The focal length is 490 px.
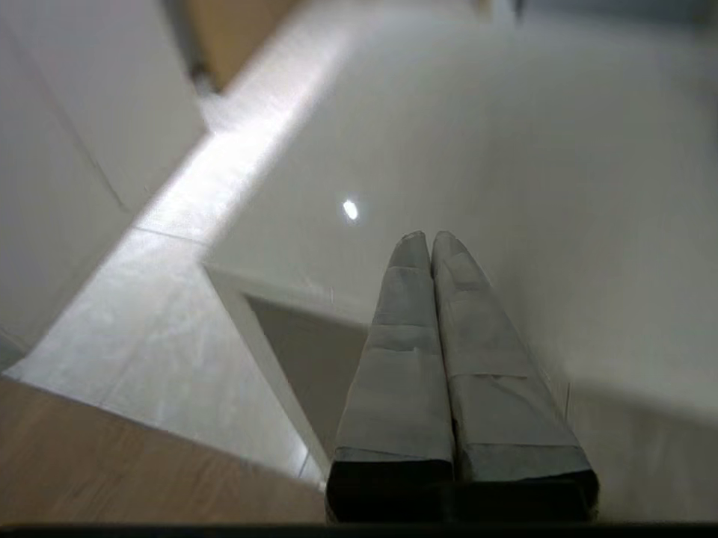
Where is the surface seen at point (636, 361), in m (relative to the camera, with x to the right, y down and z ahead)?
(0.257, 0.086, 0.437)

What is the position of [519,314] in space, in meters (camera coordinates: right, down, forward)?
(0.159, 0.046, 0.476)

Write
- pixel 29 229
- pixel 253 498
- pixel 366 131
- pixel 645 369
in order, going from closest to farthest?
pixel 645 369 < pixel 366 131 < pixel 253 498 < pixel 29 229

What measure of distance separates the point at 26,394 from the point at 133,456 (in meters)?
0.424

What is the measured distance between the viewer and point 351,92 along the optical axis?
745 millimetres

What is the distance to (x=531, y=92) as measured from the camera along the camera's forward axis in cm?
71.6

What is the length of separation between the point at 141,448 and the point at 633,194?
1357 mm

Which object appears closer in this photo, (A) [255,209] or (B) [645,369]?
(B) [645,369]

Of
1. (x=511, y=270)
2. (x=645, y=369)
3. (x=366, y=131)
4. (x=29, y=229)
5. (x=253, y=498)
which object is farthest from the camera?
(x=29, y=229)

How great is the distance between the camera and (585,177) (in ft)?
1.953

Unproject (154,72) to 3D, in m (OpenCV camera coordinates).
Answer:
(-0.756, -0.730, 1.851)

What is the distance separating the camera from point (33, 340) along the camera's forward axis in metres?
1.616

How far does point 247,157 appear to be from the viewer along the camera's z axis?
2.175 metres

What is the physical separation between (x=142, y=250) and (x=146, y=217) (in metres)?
0.172

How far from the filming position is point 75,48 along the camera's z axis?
151.9 cm

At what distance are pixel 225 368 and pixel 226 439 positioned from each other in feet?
0.763

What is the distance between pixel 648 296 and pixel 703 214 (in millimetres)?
153

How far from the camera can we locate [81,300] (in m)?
1.742

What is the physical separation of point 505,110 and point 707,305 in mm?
373

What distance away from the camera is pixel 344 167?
639 mm

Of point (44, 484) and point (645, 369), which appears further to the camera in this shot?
point (44, 484)

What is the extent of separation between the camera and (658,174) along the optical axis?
589 millimetres

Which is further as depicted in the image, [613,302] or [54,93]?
[54,93]
